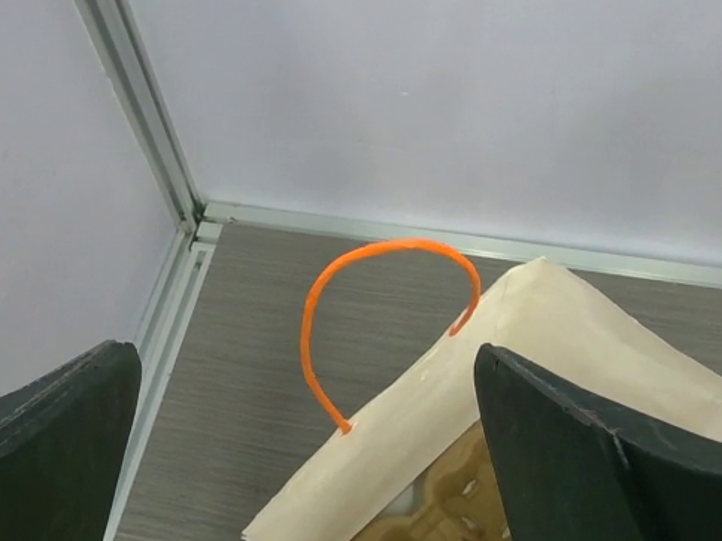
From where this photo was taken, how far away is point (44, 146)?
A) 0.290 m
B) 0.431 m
B)
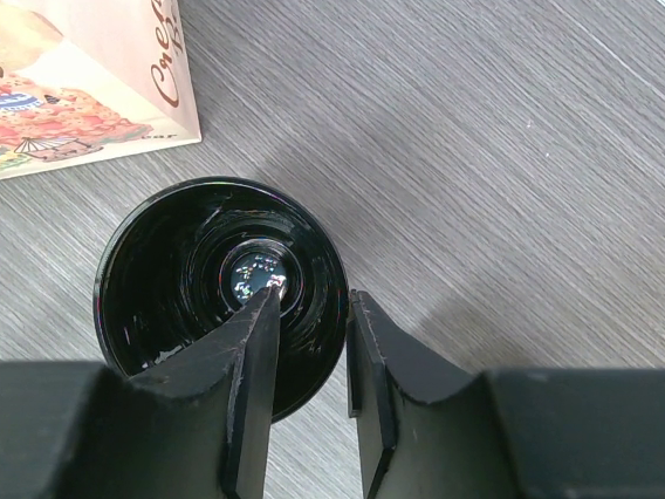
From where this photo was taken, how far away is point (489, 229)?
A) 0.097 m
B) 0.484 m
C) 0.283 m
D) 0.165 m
C)
